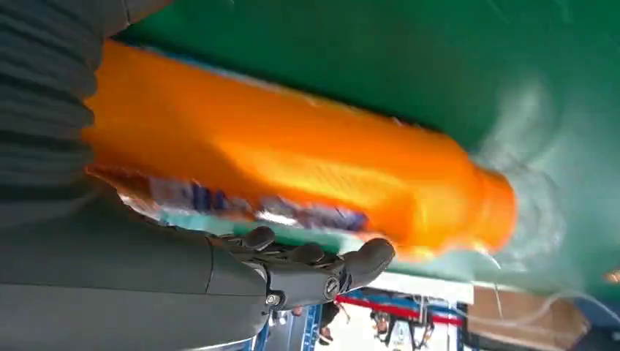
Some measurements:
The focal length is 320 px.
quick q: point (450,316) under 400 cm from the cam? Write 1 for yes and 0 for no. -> 1
